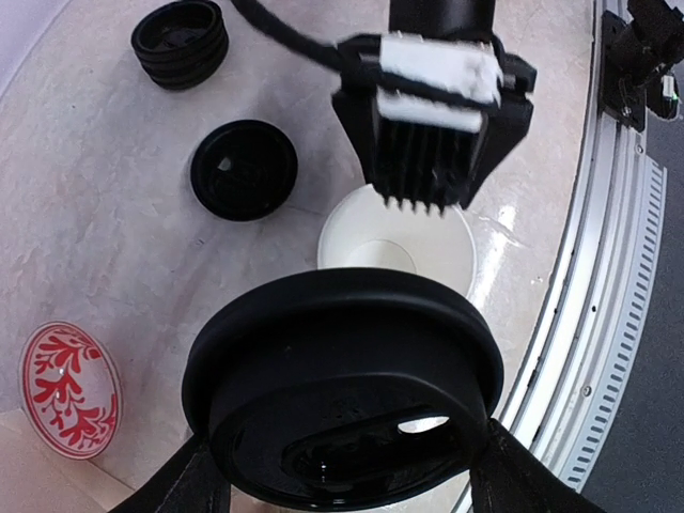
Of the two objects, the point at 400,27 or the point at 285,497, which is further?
the point at 400,27

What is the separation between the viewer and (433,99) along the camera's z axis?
0.407 feet

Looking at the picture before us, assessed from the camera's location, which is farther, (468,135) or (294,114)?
(294,114)

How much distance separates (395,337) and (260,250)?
25.1 centimetres

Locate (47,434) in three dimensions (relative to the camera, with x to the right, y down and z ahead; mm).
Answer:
(-254, 152, 229)

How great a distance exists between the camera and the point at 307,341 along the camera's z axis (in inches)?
2.83

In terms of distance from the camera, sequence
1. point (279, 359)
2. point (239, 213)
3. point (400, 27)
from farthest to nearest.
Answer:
point (239, 213) > point (400, 27) > point (279, 359)

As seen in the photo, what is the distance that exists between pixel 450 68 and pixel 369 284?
3.85 inches

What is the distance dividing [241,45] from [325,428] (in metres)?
0.384

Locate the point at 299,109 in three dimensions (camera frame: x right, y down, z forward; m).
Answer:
(-0.040, -0.137, 0.331)

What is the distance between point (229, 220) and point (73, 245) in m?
0.178

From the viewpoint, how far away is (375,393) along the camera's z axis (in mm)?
75

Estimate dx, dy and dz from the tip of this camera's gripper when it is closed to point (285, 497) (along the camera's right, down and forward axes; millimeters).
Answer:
(-18, 19, -1)

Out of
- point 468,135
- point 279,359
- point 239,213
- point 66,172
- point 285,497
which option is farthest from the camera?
point 66,172

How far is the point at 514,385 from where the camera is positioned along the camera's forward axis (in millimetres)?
295

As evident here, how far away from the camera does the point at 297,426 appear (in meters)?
0.080

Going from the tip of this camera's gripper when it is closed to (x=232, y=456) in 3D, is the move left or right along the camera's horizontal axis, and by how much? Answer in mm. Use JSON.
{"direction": "left", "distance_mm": 28}

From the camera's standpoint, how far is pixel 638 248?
314 mm

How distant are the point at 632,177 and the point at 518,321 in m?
0.221

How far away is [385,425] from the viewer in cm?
7.8

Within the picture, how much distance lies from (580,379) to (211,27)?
1.542 ft

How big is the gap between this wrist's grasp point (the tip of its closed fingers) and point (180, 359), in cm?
24.8

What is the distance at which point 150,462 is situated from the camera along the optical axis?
28.0 centimetres

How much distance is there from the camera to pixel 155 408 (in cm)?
28.8

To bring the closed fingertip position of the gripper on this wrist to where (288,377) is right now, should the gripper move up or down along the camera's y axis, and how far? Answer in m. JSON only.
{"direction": "up", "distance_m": 0.028}

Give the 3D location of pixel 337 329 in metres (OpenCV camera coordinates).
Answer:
(-0.001, 0.014, 0.073)

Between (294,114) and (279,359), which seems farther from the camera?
(294,114)
